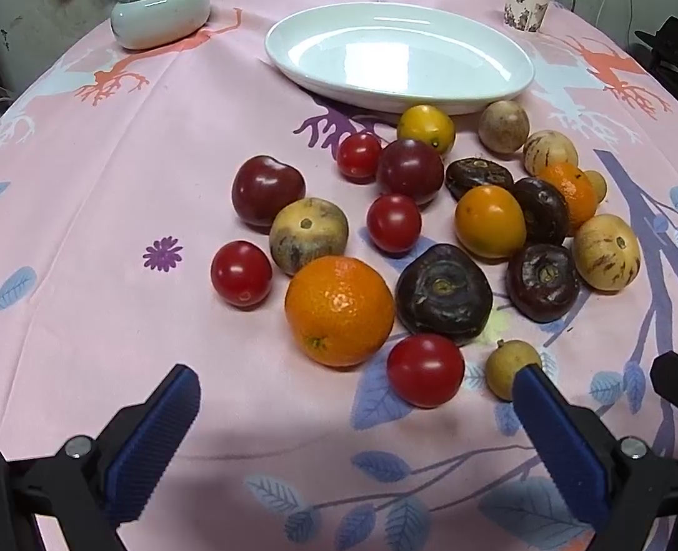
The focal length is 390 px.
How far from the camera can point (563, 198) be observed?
0.18m

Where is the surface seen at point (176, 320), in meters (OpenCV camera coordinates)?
(-0.082, 0.023, 0.180)

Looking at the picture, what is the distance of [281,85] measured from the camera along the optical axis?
0.28 metres

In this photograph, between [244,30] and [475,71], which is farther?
[244,30]

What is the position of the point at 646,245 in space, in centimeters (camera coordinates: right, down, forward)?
(22.0, -1.9, 21.0)

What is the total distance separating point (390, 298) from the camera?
0.507ft

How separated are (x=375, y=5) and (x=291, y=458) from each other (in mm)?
463

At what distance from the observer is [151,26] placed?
14.00 inches

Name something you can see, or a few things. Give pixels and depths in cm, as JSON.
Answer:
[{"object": "fruits", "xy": [395, 223], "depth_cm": 19.2}, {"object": "lidded ceramic jar", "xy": [162, 9], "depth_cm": 34.5}, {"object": "pink tablecloth", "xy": [74, 209], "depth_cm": 22.0}]

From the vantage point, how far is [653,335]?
17.1 cm

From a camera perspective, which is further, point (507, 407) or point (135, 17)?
point (135, 17)

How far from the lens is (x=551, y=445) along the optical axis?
0.08 meters

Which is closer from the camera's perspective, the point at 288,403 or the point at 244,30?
the point at 288,403

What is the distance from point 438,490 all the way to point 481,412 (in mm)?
40

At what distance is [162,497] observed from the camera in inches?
5.12

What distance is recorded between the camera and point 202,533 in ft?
0.40

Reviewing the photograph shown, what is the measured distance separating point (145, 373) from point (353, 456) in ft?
0.34

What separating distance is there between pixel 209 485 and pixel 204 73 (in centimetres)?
34.8
